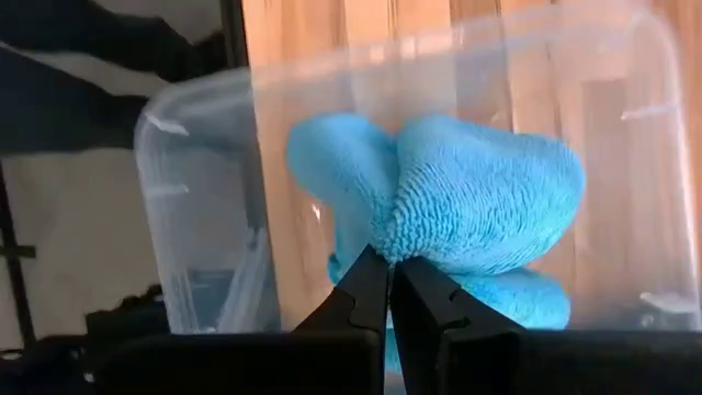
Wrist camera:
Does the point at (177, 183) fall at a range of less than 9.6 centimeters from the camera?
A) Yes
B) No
B
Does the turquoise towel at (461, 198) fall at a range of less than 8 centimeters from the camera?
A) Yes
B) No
B
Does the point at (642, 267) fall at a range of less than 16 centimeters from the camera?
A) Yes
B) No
B
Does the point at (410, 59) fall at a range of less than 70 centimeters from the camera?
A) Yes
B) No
A
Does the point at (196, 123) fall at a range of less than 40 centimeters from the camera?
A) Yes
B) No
A
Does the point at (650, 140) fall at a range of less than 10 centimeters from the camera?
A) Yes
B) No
B
